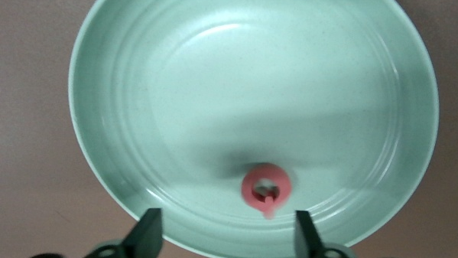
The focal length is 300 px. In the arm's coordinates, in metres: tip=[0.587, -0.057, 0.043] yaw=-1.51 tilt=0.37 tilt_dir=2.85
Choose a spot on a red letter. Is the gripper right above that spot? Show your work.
Red letter: at (266, 189)
Where the gripper would land: (239, 185)
Gap right in the image ≈ 0.019 m
Gap up in the image ≈ -0.003 m
Image right, in the arm's axes = (cos(yaw), sin(yaw)) = (cos(-1.51), sin(-1.51)) = (0.061, -0.998)
Image up, in the arm's axes = (-sin(yaw), cos(yaw)) = (0.998, 0.061)
Move = gap right × image right + gap up × image up = 0.019 × (0.061, -0.998) + (-0.003) × (0.998, 0.061) = (-0.002, -0.019) m
New position = tip + move = (0.587, -0.057) + (-0.002, -0.019) = (0.585, -0.076) m
Length of the move = √((-0.002)² + (-0.019)²) = 0.019 m
Lined up (within 0.02 m)? 0.019 < 0.02, so yes
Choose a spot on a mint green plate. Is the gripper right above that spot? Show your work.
Mint green plate: at (138, 32)
Where the gripper would land: (239, 185)
Gap right in the image ≈ -0.052 m
Gap up in the image ≈ 0.100 m
Image right, in the arm's axes = (cos(yaw), sin(yaw)) = (cos(-1.51), sin(-1.51)) = (0.061, -0.998)
Image up, in the arm's axes = (-sin(yaw), cos(yaw)) = (0.998, 0.061)
Move = gap right × image right + gap up × image up = -0.052 × (0.061, -0.998) + 0.100 × (0.998, 0.061) = (0.097, 0.058) m
New position = tip + move = (0.587, -0.057) + (0.097, 0.058) = (0.684, 0.001) m
Length of the move = √(0.097² + 0.058²) = 0.113 m
Lined up (within 0.02 m)? 0.113 ≥ 0.02, so no
